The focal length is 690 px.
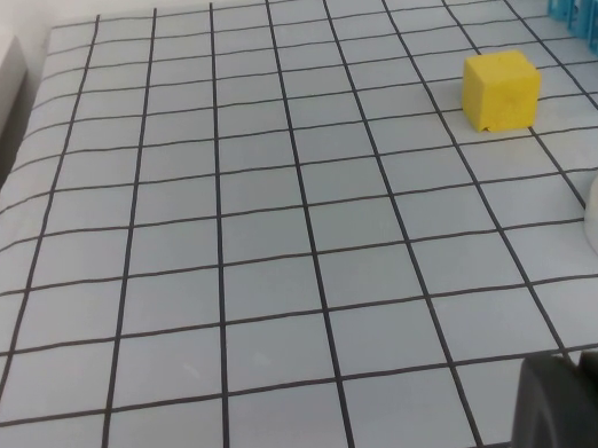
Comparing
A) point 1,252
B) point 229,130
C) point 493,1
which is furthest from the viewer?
point 493,1

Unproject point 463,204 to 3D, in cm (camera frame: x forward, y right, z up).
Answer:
(41.2, 9.7, 1.2)

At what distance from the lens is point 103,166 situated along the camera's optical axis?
1.544 ft

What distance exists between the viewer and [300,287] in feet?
1.201

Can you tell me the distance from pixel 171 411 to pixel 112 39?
42.0 centimetres

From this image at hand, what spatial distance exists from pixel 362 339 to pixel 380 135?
0.605 feet

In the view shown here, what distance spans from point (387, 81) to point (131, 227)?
23.4cm

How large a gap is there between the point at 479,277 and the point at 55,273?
9.06 inches

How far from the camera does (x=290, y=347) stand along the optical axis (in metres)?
0.335

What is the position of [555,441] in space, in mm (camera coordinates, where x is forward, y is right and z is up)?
(88, 32, -27)

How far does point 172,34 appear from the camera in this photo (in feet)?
2.069

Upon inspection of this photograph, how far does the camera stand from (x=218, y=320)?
0.352 metres

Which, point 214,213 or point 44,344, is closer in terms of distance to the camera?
point 44,344

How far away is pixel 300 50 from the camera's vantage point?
587 millimetres

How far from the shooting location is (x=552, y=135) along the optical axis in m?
0.460

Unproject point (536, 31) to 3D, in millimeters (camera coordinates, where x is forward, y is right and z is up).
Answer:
(581, 197, 160)

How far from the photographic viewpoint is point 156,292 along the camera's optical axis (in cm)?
37.1

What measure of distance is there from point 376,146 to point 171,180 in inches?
5.42

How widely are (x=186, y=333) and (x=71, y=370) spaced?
2.18 inches

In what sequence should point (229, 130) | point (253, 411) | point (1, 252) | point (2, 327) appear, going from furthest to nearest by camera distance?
point (229, 130) > point (1, 252) > point (2, 327) > point (253, 411)

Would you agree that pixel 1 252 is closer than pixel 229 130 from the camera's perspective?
Yes

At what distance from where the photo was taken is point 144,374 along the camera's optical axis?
1.077 ft

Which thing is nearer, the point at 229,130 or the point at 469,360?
the point at 469,360
